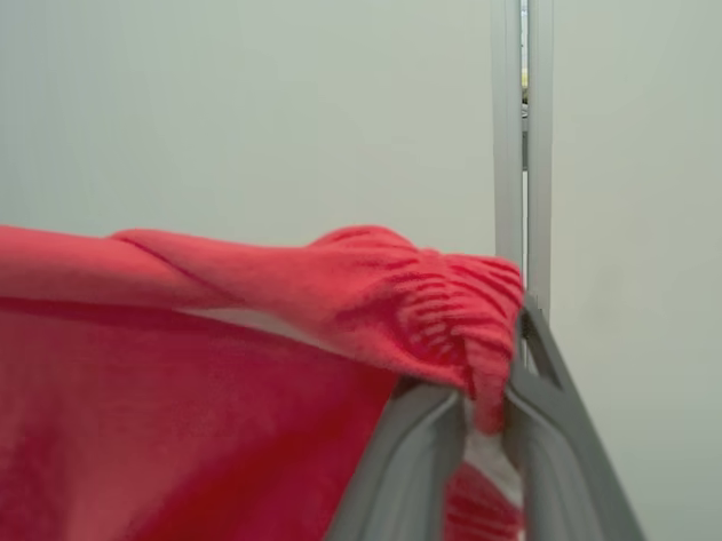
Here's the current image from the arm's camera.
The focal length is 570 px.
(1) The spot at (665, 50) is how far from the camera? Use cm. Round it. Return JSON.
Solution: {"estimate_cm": 35}
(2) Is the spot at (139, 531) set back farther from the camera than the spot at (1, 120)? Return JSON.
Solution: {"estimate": false}
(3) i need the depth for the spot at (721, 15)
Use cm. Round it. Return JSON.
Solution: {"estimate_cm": 33}
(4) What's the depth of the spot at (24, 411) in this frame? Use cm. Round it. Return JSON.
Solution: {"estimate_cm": 17}
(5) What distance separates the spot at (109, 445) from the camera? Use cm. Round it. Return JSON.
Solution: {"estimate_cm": 16}
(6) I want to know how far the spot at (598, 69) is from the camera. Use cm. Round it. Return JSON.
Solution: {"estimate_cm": 37}
